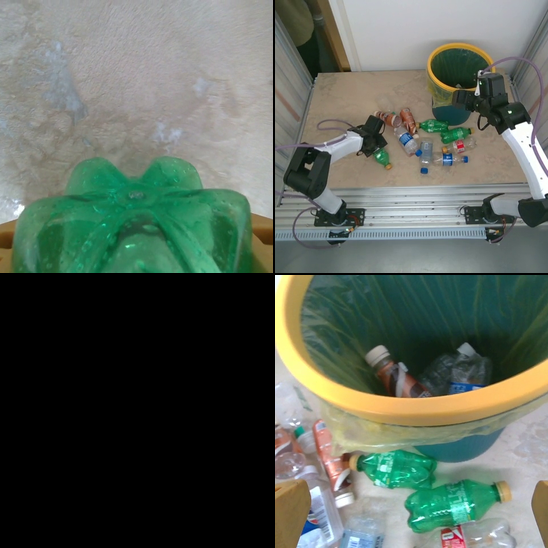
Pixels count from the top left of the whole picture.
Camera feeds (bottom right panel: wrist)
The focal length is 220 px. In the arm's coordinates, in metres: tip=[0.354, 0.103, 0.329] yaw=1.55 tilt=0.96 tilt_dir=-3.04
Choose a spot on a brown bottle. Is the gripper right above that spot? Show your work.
Brown bottle: pixel (395, 377)
Where the gripper would land: (453, 515)
Error right in the image ≈ -0.063 m
Error up in the image ≈ 0.168 m
Image right, in the arm's axes = (cos(yaw), sin(yaw)) = (cos(1.55), sin(1.55)) = (0.021, 1.000)
Image up, in the arm's axes = (-sin(yaw), cos(yaw)) = (-1.000, 0.021)
Move = error right × image right + error up × image up = -0.063 × (0.021, 1.000) + 0.168 × (-1.000, 0.021) = (-0.169, -0.059) m
Goal = tip + move = (0.354, 0.103) + (-0.169, -0.059) = (0.185, 0.044) m
Distance to move = √((-0.169)² + (-0.059)²) = 0.179 m
Lined up (within 0.02 m)? 0.179 ≥ 0.02, so no
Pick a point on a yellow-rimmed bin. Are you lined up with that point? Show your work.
Yellow-rimmed bin: pixel (426, 408)
Where the gripper would land: (453, 515)
Error right in the image ≈ 0.001 m
Error up in the image ≈ 0.046 m
Image right, in the arm's axes = (cos(yaw), sin(yaw)) = (cos(1.55), sin(1.55)) = (0.021, 1.000)
Image up, in the arm's axes = (-sin(yaw), cos(yaw)) = (-1.000, 0.021)
Move = error right × image right + error up × image up = 0.001 × (0.021, 1.000) + 0.046 × (-1.000, 0.021) = (-0.046, 0.002) m
Goal = tip + move = (0.354, 0.103) + (-0.046, 0.002) = (0.308, 0.105) m
Distance to move = √((-0.046)² + 0.002²) = 0.046 m
Lined up (within 0.02 m)? 0.046 ≥ 0.02, so no
